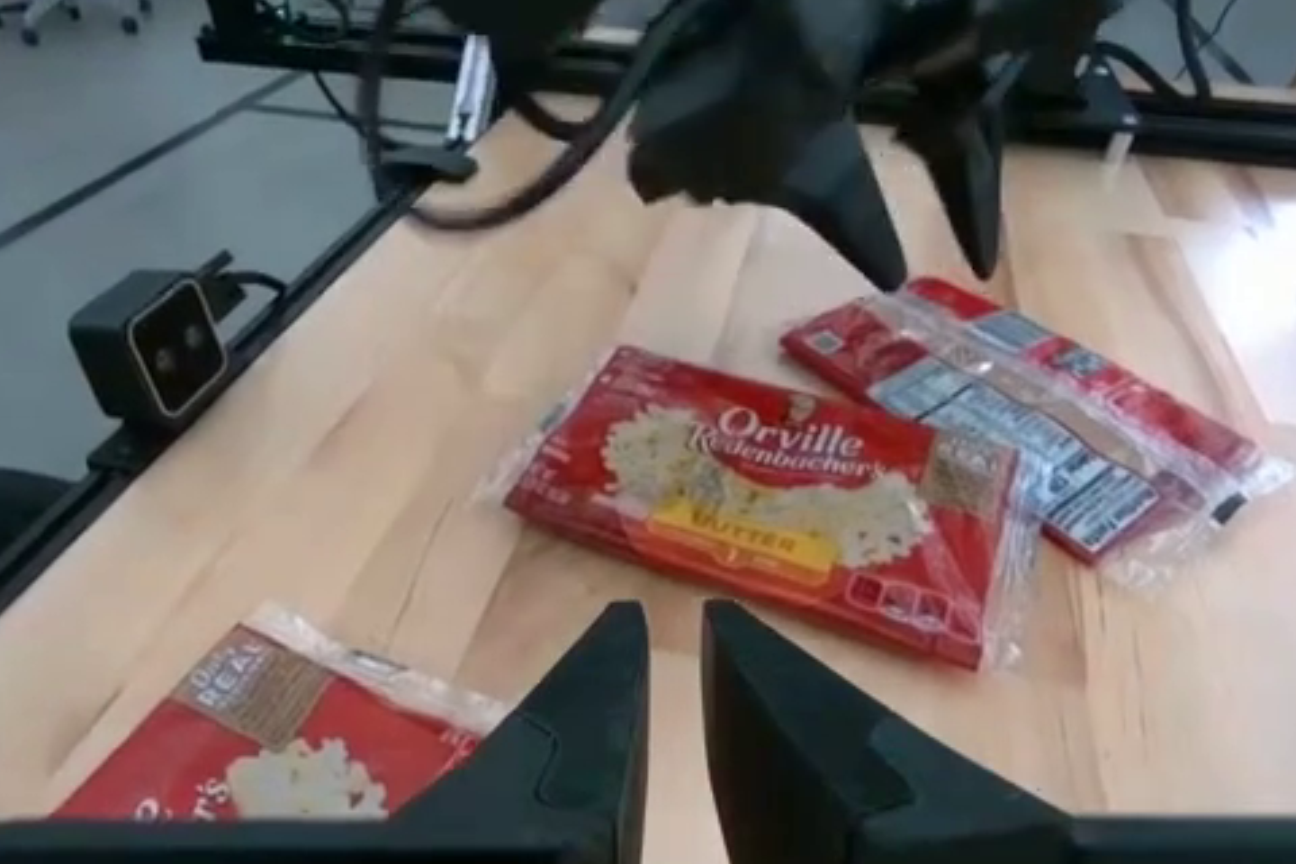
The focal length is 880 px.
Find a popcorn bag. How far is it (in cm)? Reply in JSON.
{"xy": [751, 487], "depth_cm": 31.2}
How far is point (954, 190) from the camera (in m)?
0.29
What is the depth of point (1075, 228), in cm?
49.8
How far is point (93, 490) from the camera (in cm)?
32.3
